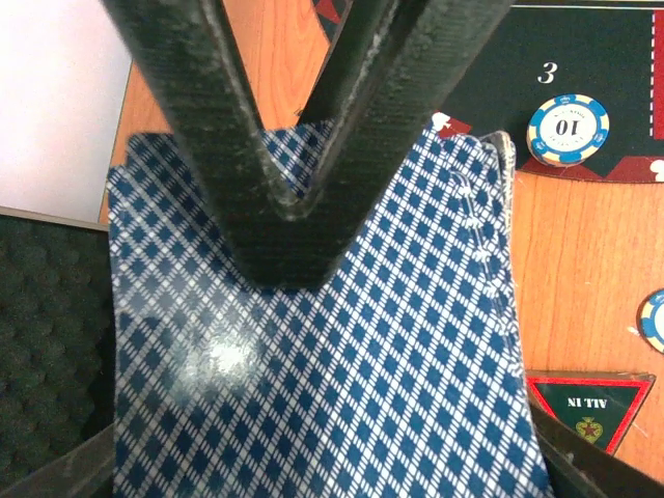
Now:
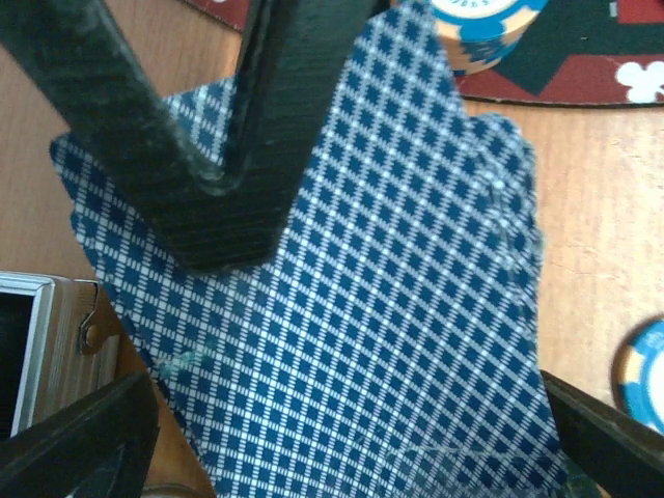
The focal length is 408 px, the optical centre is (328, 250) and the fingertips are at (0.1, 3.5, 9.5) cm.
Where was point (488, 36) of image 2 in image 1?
[573, 160]
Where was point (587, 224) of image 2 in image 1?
[629, 241]
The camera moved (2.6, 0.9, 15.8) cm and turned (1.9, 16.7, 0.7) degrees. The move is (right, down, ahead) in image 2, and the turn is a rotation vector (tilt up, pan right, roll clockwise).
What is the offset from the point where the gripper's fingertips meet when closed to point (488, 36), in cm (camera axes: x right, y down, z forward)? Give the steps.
Same point in image 1: (573, 160)
Lens distortion: small
Corrected for the turn = (573, 160) rotated by (-1.9, -16.7, -0.7) degrees = (430, 182)
Shift in y = 182 - 36 = 146 px
Pixels from centre = 182 - 250 = -68 px
Depth = (focal length * move down - pixels from centre * move ahead) / shift = (408 * 0.9 - (-68) * 15.8) / 146 = (367.2 - (-1074.4)) / 146 = 1441.6 / 146 = 9.9 cm
Right of the camera = (x - centre x) * depth / focal length = (488 - 328) * 9.9 / 408 = 3.9 cm
Down from the camera = (y - centre y) * depth / focal length = (36 - 250) * 9.9 / 408 = -5.2 cm
Offset = (right, down, depth) - fingertips = (3.9, -5.2, 9.9) - (0.1, 3.5, 9.5) = (3.8, -8.7, 0.4) cm
Would the fingertips close on that exact spot? no
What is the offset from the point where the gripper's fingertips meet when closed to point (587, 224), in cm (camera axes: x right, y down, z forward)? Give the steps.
Same point in image 1: (629, 241)
Lens distortion: small
Corrected for the turn = (629, 241) rotated by (-1.9, -16.7, -0.7) degrees = (474, 252)
Shift in x = 474 - 587 = -113 px
Pixels from centre = 474 - 328 = 146 px
Depth = (focal length * move right - pixels from centre * move ahead) / shift = (408 * 2.6 - 146 * 15.8) / (-113) = (1060.8 - 2306.8) / (-113) = -1246 / (-113) = 11.0 cm
Right of the camera = (x - centre x) * depth / focal length = (587 - 328) * 11.0 / 408 = 7.0 cm
Down from the camera = (y - centre y) * depth / focal length = (224 - 250) * 11.0 / 408 = -0.7 cm
Offset = (right, down, depth) - fingertips = (7.0, -0.7, 11.0) - (0.1, 3.5, 9.5) = (6.9, -4.2, 1.5) cm
Would the fingertips close on that exact spot? no
